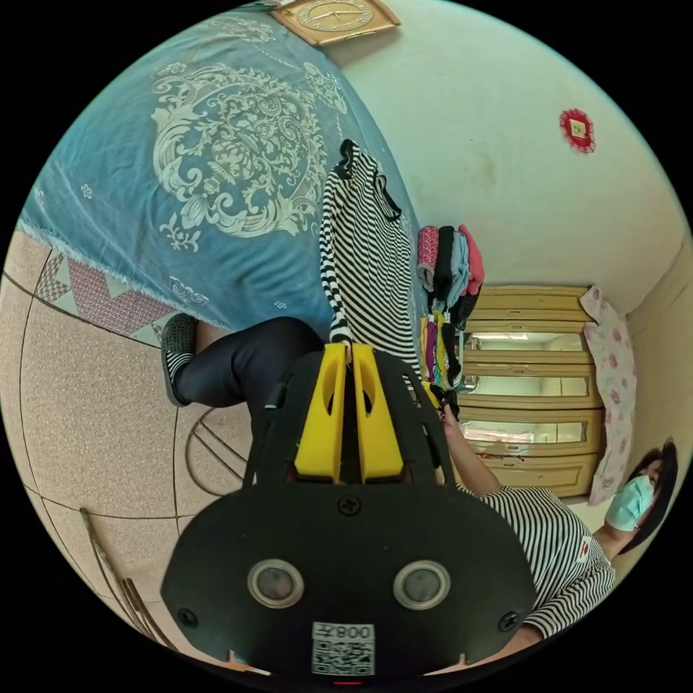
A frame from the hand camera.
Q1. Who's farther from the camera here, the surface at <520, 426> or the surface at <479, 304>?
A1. the surface at <479, 304>

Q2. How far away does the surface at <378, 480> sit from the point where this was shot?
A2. 2.4 in

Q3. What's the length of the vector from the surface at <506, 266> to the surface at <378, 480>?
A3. 73.5 in

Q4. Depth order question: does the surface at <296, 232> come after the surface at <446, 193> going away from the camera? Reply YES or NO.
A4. NO

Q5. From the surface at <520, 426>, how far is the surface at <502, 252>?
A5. 51.8 in

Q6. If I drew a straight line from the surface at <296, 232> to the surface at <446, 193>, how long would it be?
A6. 43.7 in

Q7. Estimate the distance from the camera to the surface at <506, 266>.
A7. 49.1 in

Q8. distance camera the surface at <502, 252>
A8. 44.4 in

